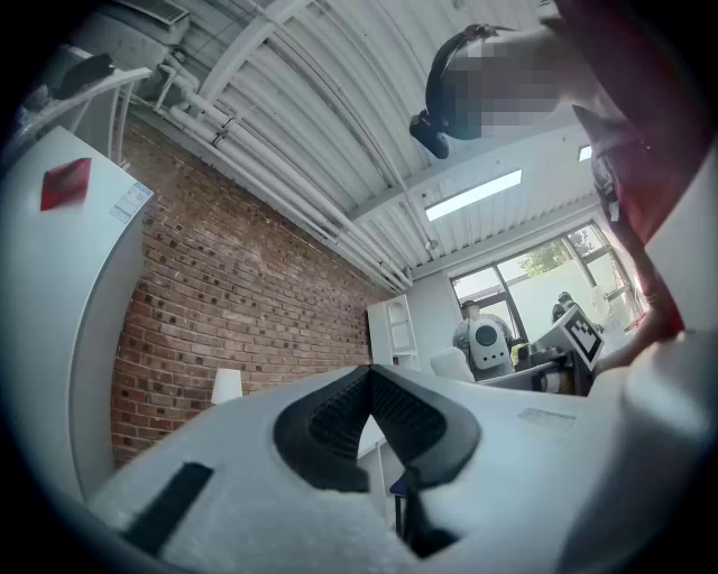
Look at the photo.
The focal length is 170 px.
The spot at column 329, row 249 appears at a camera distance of 2059 mm.
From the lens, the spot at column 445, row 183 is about 1745 mm away.
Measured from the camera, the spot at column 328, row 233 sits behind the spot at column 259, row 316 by 802 mm.
